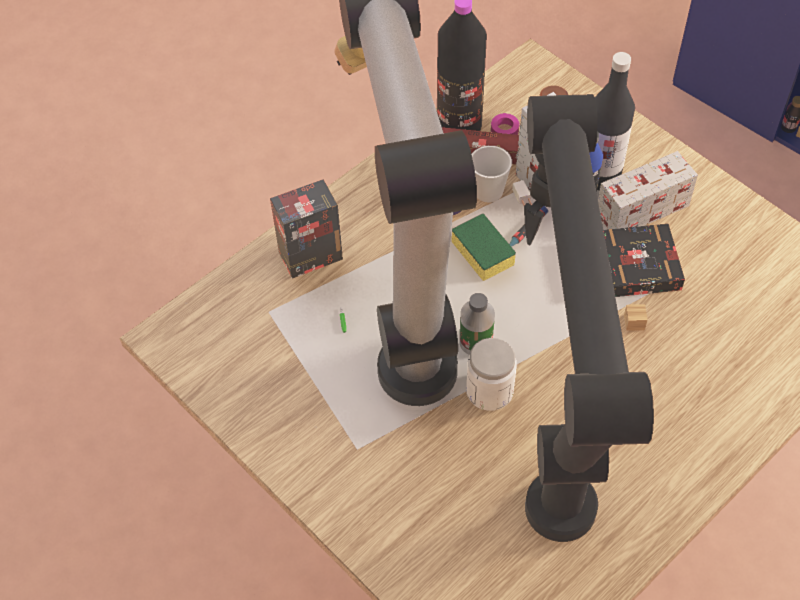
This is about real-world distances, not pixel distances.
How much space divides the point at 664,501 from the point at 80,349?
1.676 m

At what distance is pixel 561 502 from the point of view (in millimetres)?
1842

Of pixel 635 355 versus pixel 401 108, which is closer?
pixel 401 108

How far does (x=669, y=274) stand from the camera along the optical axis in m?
2.145

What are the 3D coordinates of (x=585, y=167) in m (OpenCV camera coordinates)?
(0.255, -0.182, 1.703)

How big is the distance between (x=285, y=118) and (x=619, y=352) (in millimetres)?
2185

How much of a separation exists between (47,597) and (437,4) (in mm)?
2069

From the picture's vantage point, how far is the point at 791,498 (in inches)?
111.21

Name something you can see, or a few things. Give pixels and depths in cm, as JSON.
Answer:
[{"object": "plug", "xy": [521, 192], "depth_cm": 226.8}, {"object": "jar", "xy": [491, 374], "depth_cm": 194.6}]

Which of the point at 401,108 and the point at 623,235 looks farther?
the point at 623,235

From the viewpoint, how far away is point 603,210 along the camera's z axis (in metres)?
2.225

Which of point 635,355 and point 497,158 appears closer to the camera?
point 635,355

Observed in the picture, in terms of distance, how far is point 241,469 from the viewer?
9.481 ft

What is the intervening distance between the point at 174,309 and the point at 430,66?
1682 millimetres

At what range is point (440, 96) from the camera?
7.543 ft

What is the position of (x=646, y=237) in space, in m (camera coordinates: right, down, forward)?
(0.436, -0.111, 2.190)

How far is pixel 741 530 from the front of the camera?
278.3cm

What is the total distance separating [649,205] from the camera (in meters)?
2.198
